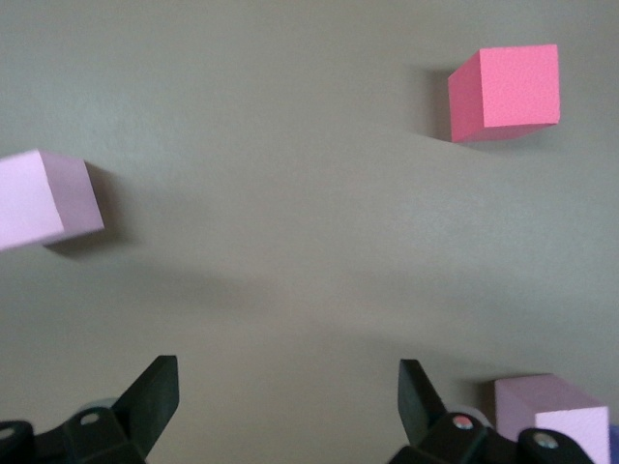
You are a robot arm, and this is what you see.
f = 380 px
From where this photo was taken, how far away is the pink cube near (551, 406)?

From where the picture was taken, the pink cube near (551, 406) is about 31 centimeters away.

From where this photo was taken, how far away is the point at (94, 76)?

From where the picture was taken, the point at (94, 76) is about 33 centimeters away.

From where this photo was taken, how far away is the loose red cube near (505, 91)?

From where the picture was taken, the loose red cube near (505, 91) is about 28 centimeters away.

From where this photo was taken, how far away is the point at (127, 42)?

From where the picture was taken, the point at (127, 42) is about 33 centimeters away.

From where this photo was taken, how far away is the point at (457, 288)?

From where the picture was taken, the point at (457, 288) is about 35 centimeters away.

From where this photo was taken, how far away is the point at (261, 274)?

From where the picture was taken, the point at (261, 274) is about 34 centimeters away.

